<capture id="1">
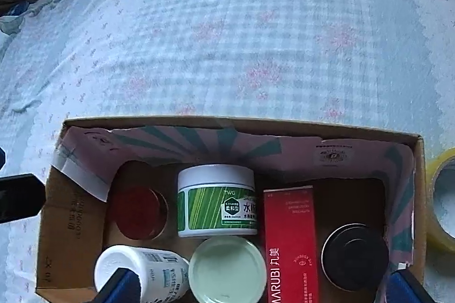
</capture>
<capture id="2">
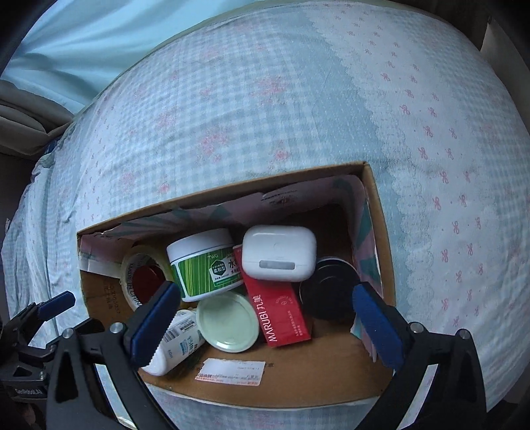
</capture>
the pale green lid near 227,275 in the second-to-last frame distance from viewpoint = 23.6 centimetres
